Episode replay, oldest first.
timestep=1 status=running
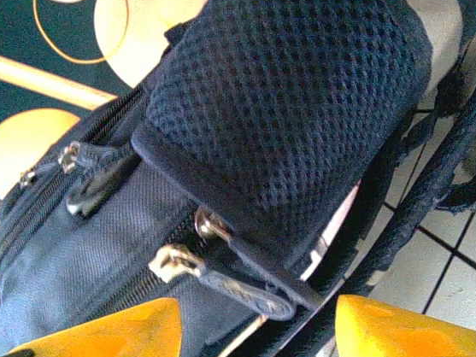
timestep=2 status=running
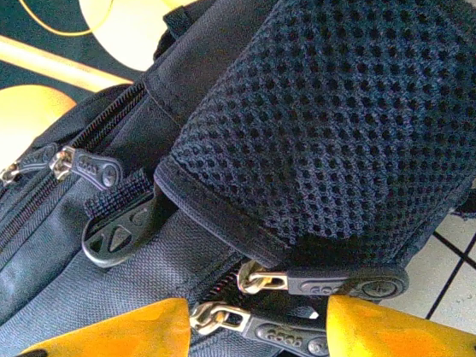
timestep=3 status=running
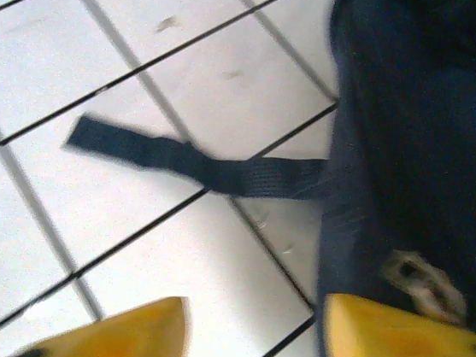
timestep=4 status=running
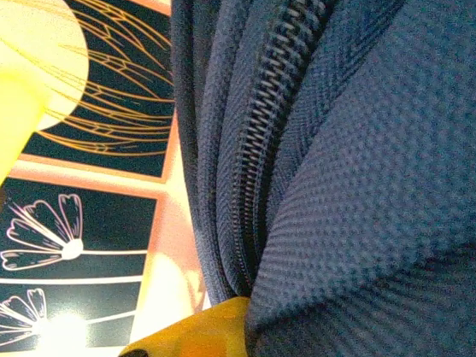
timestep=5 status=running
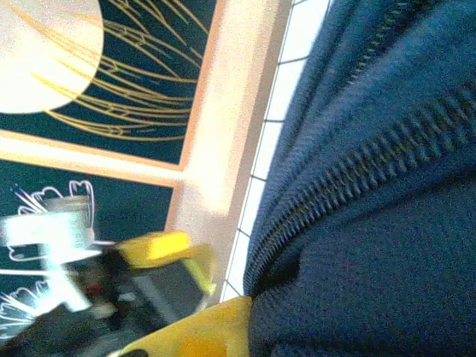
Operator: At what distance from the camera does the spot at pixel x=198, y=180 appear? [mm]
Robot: about 643 millimetres
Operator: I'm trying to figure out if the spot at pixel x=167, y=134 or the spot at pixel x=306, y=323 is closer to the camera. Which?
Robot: the spot at pixel x=306, y=323
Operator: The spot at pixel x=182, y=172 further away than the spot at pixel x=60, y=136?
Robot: yes
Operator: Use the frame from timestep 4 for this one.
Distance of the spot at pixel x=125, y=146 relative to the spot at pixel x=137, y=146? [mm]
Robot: about 20 millimetres
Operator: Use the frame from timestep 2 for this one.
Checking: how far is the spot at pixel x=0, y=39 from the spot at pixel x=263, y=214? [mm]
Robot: about 759 millimetres
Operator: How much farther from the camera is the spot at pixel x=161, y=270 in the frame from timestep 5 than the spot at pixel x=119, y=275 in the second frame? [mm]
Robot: 117 millimetres
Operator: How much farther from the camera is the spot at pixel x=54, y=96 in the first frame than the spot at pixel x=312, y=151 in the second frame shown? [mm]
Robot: 608 millimetres
